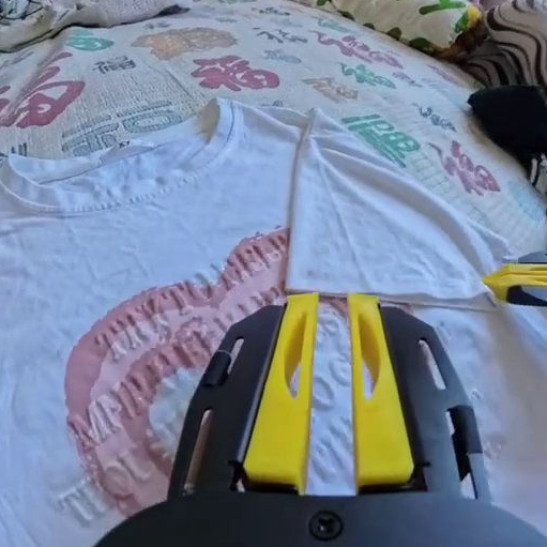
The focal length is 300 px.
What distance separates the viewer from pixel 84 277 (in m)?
0.178

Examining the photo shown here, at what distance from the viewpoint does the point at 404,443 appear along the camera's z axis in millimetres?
59

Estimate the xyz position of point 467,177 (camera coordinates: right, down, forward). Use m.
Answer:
(0.249, -0.132, 0.330)

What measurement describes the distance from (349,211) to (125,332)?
191mm

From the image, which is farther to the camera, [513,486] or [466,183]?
[466,183]

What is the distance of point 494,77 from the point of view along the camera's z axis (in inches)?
29.12

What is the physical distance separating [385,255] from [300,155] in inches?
5.01

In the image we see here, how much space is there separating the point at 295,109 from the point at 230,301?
262 mm

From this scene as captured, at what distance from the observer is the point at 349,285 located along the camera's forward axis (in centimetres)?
20.7

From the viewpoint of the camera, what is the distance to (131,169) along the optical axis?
23.4cm

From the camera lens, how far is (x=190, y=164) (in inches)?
9.71

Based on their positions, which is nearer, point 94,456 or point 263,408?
point 263,408

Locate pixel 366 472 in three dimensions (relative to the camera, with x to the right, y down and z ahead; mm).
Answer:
(19, 44, 55)

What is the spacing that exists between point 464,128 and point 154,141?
489 mm

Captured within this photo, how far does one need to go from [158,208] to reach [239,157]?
88 mm

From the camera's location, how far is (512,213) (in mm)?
314

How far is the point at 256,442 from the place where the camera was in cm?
6.6

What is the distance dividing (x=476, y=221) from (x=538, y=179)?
0.285 metres

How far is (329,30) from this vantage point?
1.998 ft

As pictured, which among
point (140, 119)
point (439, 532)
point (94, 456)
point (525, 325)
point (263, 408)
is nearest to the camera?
point (439, 532)

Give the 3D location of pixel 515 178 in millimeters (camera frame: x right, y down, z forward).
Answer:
(394, -169, 379)

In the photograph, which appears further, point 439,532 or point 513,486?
point 513,486

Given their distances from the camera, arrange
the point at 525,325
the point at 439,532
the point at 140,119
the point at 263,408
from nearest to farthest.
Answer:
1. the point at 439,532
2. the point at 263,408
3. the point at 525,325
4. the point at 140,119
